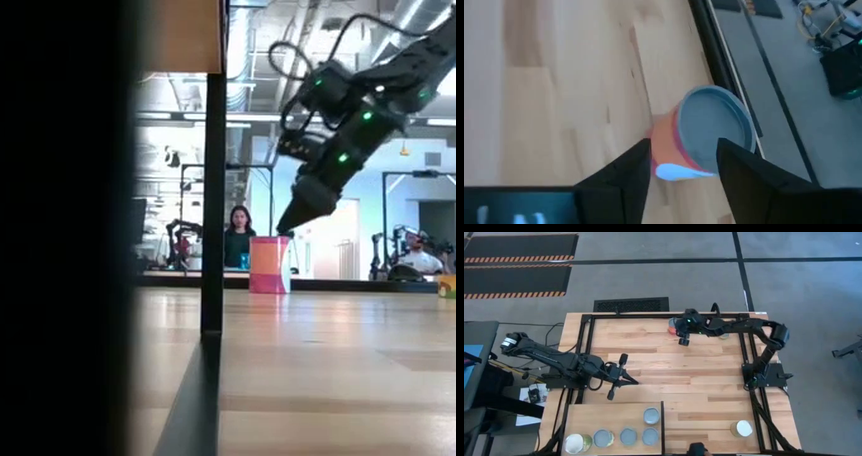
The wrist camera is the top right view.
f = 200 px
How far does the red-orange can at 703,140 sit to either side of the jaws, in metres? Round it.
Should be 0.02 metres right.
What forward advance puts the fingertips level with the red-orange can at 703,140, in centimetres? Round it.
Still 4 centimetres.
